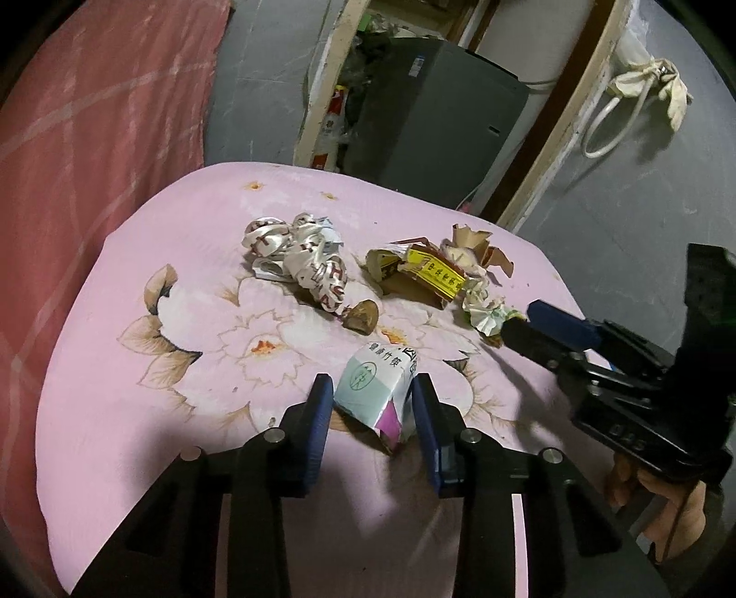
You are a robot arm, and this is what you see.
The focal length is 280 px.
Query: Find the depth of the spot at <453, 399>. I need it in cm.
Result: about 13 cm
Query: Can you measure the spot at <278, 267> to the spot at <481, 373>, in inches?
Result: about 5 in
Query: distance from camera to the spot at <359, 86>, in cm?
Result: about 116 cm
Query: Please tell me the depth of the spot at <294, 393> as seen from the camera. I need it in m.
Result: about 0.11 m
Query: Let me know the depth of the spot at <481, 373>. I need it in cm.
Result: about 15 cm
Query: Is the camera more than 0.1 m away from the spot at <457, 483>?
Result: no
